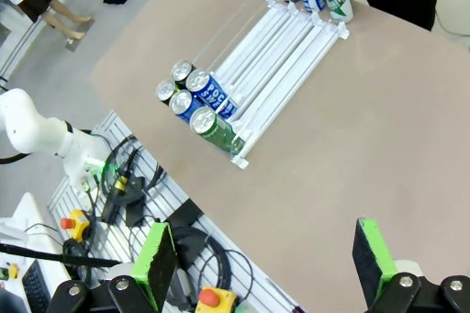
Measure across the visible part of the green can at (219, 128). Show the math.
Actual size: about 4.7 cm
Edge pixels: (209, 140), (226, 121)
Size in the image = sqrt((226 - 209)^2 + (140 - 121)^2) = 25 px
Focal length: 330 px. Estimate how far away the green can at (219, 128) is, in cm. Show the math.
Depth = focal length * actual size / size in the image = 330 * 4.7 / 25 = 62.0 cm
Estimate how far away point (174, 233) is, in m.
0.830
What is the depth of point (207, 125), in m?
0.582
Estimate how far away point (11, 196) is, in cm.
248.0
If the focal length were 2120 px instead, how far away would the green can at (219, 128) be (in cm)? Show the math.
Depth = focal length * actual size / size in the image = 2120 * 4.7 / 25 = 398.6 cm
